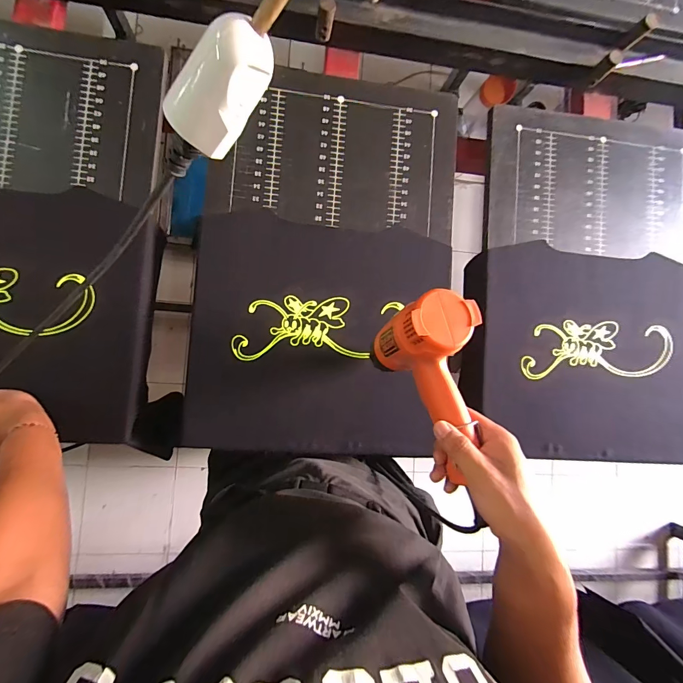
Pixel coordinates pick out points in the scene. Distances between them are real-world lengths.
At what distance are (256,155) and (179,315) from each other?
29.3 centimetres

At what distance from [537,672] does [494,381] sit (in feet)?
1.19

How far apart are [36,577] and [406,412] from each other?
1.468 ft

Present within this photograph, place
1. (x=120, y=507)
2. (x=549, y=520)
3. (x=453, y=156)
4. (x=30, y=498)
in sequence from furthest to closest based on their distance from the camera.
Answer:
(x=549, y=520), (x=120, y=507), (x=453, y=156), (x=30, y=498)

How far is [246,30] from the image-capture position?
0.536ft

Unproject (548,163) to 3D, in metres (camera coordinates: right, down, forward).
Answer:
(0.363, -0.319, 0.641)

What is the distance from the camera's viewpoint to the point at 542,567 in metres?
0.31

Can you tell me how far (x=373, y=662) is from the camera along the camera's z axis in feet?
0.76

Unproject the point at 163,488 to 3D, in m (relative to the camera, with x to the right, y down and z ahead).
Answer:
(-0.713, 0.580, 1.395)

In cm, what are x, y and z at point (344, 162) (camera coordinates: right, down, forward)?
(0.3, -29.2, 56.3)

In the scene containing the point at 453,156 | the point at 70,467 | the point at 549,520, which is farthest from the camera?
the point at 549,520

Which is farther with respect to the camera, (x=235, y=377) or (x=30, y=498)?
(x=235, y=377)

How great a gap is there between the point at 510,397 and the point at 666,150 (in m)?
0.55

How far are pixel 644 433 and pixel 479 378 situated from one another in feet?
1.06

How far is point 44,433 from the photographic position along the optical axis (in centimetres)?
42.2

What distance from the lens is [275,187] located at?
21.27 inches

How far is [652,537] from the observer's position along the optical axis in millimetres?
1819

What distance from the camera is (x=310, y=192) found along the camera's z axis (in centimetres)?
54.9

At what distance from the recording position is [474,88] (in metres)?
1.50

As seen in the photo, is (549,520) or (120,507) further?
(549,520)

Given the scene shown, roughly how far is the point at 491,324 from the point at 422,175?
0.27 metres

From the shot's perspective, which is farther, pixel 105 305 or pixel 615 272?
pixel 615 272

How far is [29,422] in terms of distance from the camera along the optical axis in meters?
0.42
